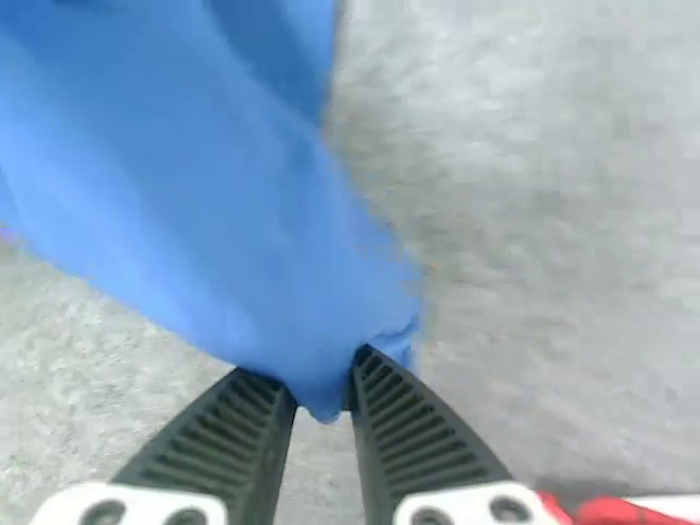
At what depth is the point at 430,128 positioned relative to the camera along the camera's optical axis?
0.249 m

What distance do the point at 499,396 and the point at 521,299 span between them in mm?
58

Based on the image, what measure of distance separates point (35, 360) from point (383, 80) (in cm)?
22.0

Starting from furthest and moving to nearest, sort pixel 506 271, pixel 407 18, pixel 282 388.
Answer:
pixel 506 271
pixel 407 18
pixel 282 388

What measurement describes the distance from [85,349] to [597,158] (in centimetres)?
28.2

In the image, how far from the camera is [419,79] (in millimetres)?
244

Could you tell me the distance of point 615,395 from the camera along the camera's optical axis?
0.292 metres

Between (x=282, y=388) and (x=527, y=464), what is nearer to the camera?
(x=282, y=388)

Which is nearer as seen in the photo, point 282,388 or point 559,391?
point 282,388

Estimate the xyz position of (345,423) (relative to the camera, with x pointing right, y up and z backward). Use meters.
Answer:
(-0.009, -0.089, -0.272)

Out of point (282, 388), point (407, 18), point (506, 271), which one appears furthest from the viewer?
point (506, 271)

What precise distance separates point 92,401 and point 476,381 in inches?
7.99

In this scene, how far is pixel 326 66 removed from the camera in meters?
0.234

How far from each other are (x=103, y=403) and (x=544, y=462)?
248mm

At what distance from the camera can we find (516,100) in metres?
0.252

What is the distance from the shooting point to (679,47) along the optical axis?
0.848 feet

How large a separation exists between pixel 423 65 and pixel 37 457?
0.911 ft

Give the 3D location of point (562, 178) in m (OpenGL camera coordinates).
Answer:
(0.108, 0.045, -0.263)

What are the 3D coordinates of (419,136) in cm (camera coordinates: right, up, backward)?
(3.0, 6.4, -24.9)

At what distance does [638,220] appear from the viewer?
27.4cm

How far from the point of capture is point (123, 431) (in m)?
0.255

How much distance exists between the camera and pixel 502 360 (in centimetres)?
27.8

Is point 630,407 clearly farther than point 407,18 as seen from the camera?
Yes
